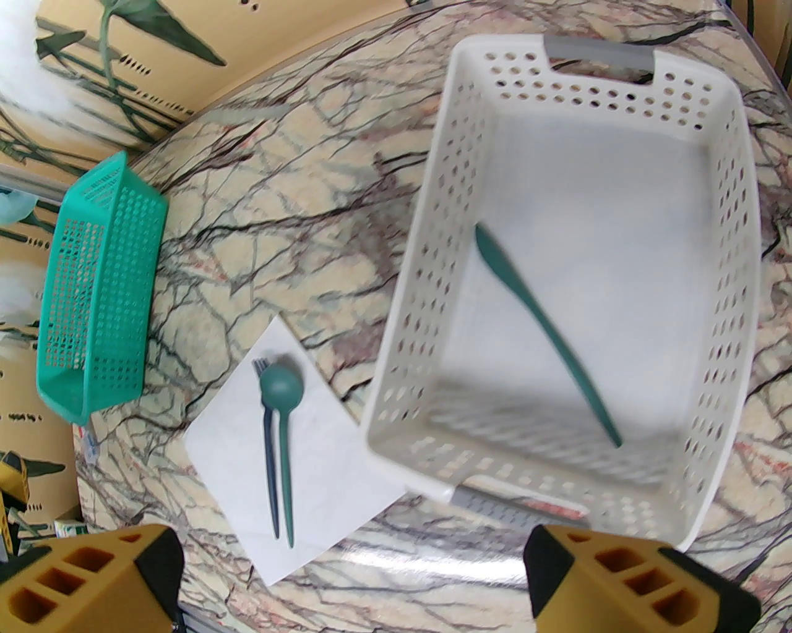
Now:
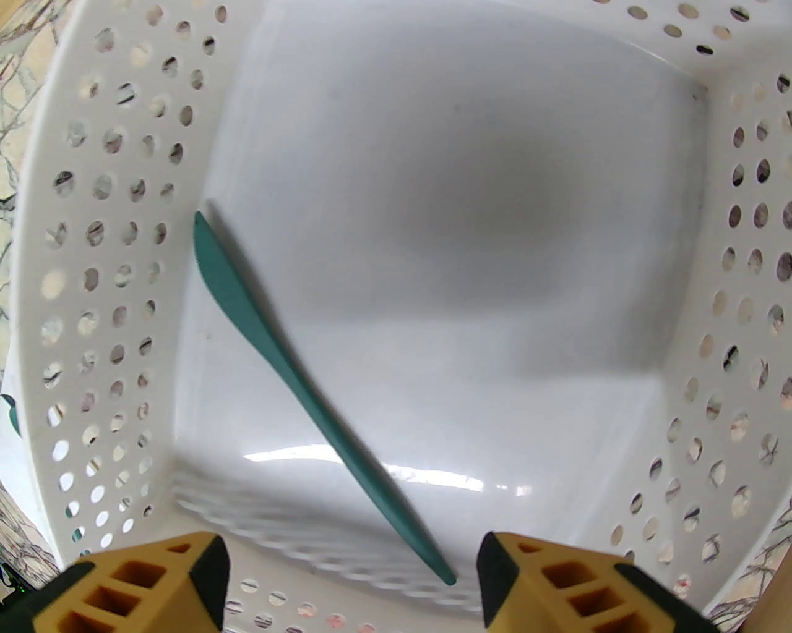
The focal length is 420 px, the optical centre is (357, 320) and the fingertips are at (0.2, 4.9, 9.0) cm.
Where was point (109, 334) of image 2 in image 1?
[440, 270]
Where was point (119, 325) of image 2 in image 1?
[443, 267]
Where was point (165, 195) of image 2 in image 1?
[465, 208]
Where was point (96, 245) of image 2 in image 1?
[445, 219]
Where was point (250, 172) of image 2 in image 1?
[501, 207]
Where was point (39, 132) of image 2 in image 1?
[434, 155]
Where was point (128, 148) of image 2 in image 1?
[458, 176]
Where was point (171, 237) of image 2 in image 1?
[465, 232]
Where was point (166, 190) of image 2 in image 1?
[466, 206]
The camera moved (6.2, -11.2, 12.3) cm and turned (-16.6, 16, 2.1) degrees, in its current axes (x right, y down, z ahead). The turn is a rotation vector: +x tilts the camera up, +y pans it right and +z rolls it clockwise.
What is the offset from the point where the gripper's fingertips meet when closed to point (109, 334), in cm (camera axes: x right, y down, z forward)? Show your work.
Same point in image 1: (440, 270)
Lens distortion: too large to triangulate
Depth by eye ~ 12.2 cm
Right of the camera ~ -8.4 cm
Down from the camera ~ 0.5 cm
From the fingertips = (right, down, depth) - fingertips = (-8.4, 0.5, 12.2) - (0.2, 4.9, 9.0) = (-8.6, -4.4, 3.2) cm
Between the fingers? no
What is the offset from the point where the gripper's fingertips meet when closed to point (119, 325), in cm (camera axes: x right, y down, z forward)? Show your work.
Same point in image 1: (443, 267)
Lens distortion: too large to triangulate
Depth by eye ~ 12.6 cm
Right of the camera ~ -8.2 cm
Down from the camera ~ 0.2 cm
From the fingertips = (right, down, depth) - fingertips = (-8.2, 0.2, 12.6) - (0.2, 4.9, 9.0) = (-8.4, -4.7, 3.6) cm
Between the fingers? no
